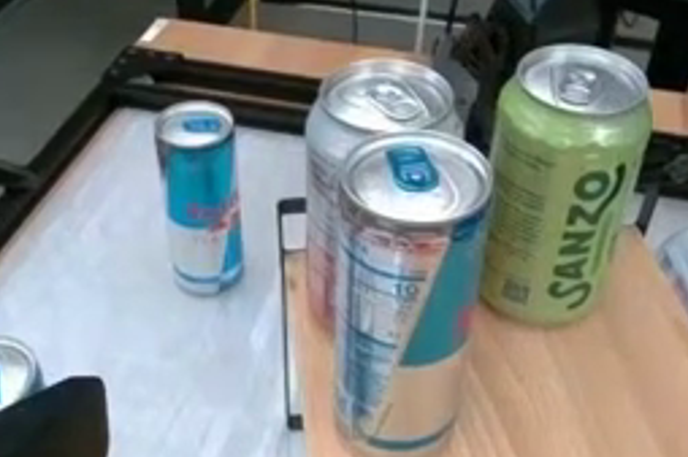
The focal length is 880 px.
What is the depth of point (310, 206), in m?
0.38
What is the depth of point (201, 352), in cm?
60.8
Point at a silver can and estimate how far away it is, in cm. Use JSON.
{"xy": [377, 144], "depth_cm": 30.9}
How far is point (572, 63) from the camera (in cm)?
37.4
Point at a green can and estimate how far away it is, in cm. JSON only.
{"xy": [570, 185], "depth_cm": 36.6}
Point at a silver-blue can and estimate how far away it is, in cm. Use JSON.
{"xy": [404, 293], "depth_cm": 30.5}
